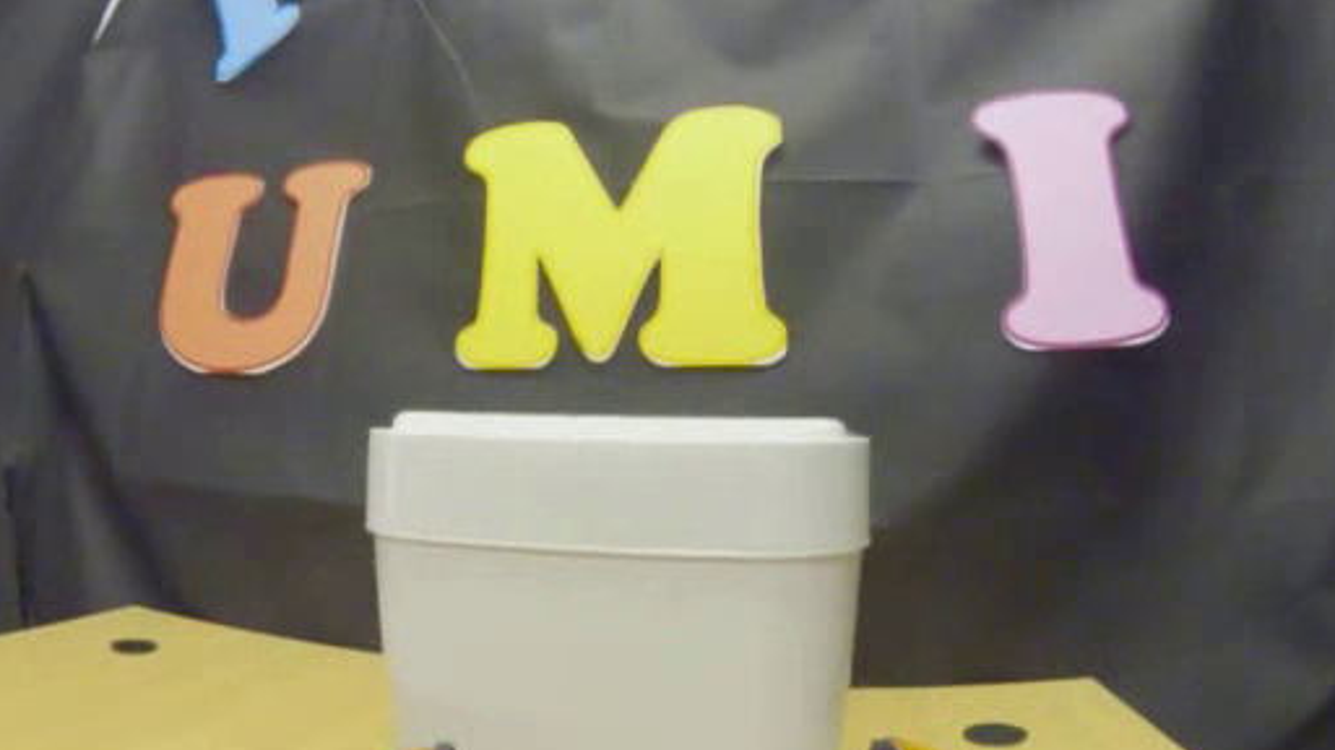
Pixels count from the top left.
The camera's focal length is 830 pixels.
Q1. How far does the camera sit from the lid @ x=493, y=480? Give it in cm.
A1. roughly 30 cm

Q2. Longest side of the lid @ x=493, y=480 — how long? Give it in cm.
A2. roughly 19 cm

